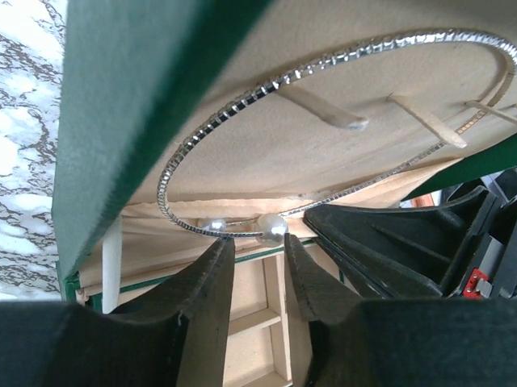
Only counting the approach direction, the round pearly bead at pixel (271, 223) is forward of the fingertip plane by 16 millimeters.
